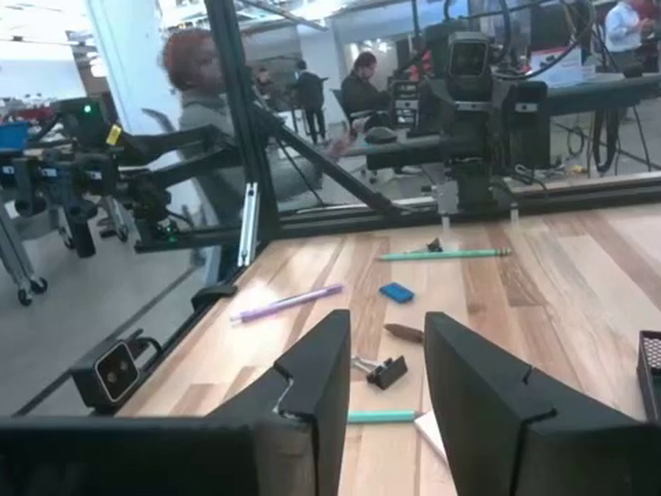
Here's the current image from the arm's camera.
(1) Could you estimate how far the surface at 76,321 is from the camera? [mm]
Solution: approx. 2820 mm
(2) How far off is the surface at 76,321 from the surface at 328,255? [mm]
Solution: approx. 2694 mm
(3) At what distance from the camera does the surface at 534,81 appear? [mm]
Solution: approx. 523 mm
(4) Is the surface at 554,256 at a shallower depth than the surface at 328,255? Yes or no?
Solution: yes
